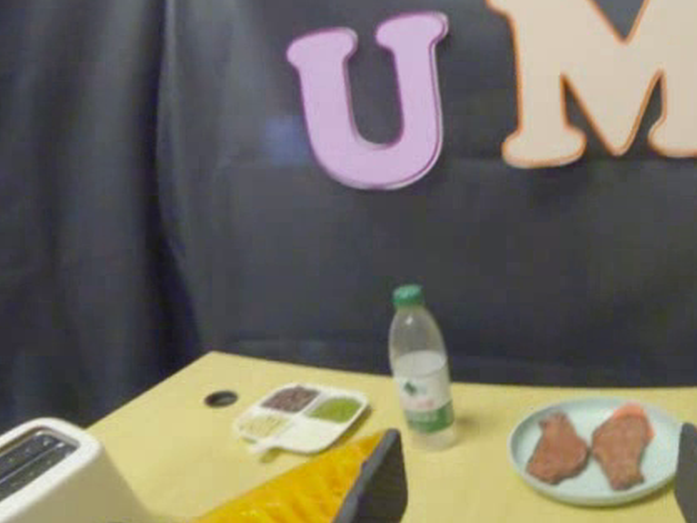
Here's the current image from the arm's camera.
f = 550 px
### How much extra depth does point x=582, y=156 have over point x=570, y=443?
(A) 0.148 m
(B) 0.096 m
(A)

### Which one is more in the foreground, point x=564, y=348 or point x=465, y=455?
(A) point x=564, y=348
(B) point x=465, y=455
(B)

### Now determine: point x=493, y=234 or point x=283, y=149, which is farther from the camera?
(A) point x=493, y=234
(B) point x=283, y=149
(B)

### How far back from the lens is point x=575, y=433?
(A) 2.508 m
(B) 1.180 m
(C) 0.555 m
(C)

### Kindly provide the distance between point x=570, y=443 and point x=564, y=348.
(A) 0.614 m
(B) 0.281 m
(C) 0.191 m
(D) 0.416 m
(B)

